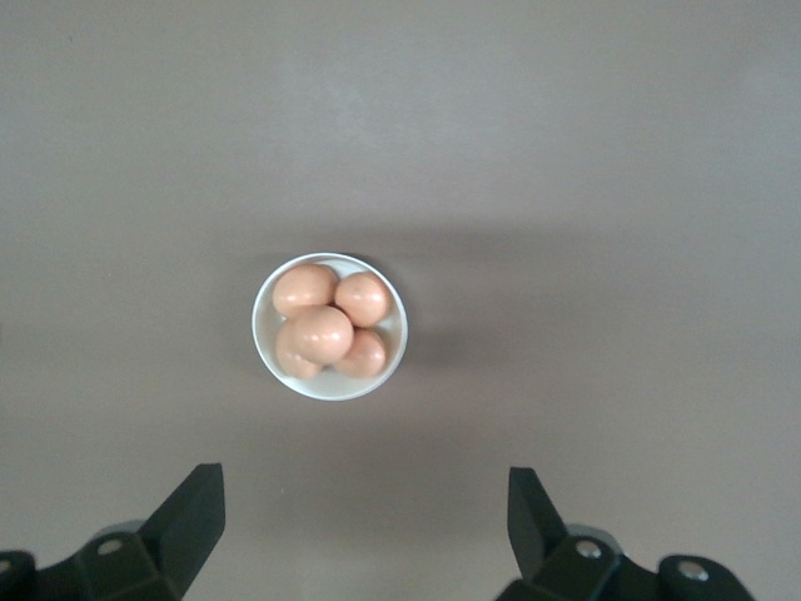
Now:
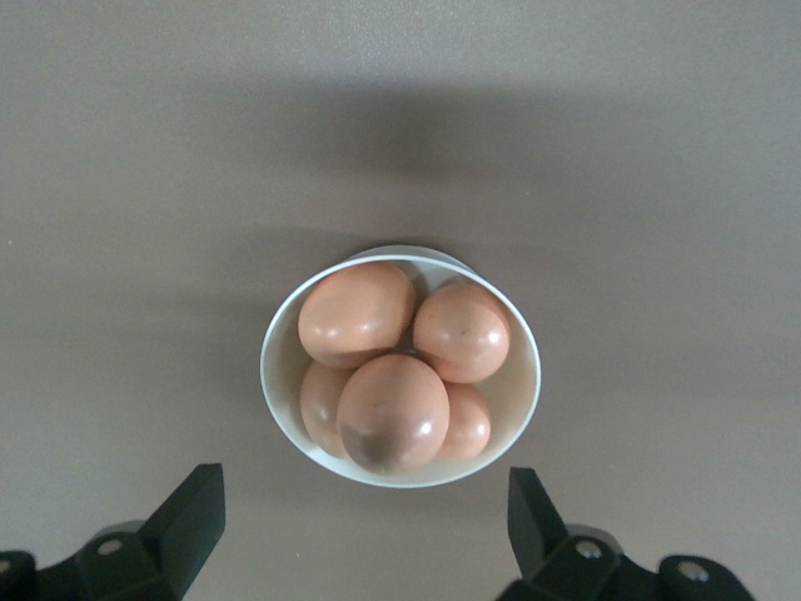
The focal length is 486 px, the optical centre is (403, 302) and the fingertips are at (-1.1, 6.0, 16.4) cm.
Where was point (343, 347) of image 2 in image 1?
[296, 305]
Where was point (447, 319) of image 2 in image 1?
[350, 286]
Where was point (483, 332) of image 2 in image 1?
[370, 292]
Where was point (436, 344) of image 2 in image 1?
[345, 301]
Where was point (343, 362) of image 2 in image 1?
[297, 314]
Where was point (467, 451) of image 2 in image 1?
[371, 368]
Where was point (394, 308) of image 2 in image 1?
[323, 284]
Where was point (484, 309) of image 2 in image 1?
[371, 281]
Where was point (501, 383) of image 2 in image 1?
[390, 330]
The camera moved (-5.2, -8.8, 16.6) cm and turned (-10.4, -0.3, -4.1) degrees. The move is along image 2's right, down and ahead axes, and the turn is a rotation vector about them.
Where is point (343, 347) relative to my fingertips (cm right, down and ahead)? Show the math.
In image 1: (296, 305)
Lens distortion: small
With the camera's turn undone = (296, 305) rotated by (10.4, 0.3, 4.1) degrees = (300, 208)
Disparity in y = 208 - 347 = -139 px
Pixels from centre = 208 - 302 = -94 px
Depth = (focal length * move down - pixels from centre * move ahead) / disparity = (486 * (-8.8) - (-94) * 16.6) / (-139) = (-4276.8 - (-1560.4)) / (-139) = -2716.4 / (-139) = 19.5 cm
Right of the camera = (x - centre x) * depth / focal length = (343 - 403) * 19.5 / 486 = -2.4 cm
Down from the camera = (y - centre y) * depth / focal length = (347 - 302) * 19.5 / 486 = 1.8 cm
Offset = (right, down, depth) - fingertips = (-2.4, 1.8, 19.5) - (-1.1, 6.0, 16.4) = (-1.3, -4.2, 3.1) cm
Would closing now pinch that exact spot? no
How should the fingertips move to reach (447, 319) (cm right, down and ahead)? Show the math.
In image 1: (350, 286)
Lens distortion: small
With the camera's turn undone = (350, 286) rotated by (10.4, 0.3, 4.1) degrees = (356, 192)
Disparity in y = 192 - 319 = -127 px
Pixels from centre = 192 - 302 = -110 px
Depth = (focal length * move down - pixels from centre * move ahead) / disparity = (486 * (-8.8) - (-110) * 16.6) / (-127) = (-4276.8 - (-1826)) / (-127) = -2450.8 / (-127) = 19.3 cm
Right of the camera = (x - centre x) * depth / focal length = (447 - 403) * 19.3 / 486 = 1.7 cm
Down from the camera = (y - centre y) * depth / focal length = (319 - 302) * 19.3 / 486 = 0.7 cm
Offset = (right, down, depth) - fingertips = (1.7, 0.7, 19.3) - (-1.1, 6.0, 16.4) = (2.8, -5.3, 2.9) cm
Would closing now pinch that exact spot? no
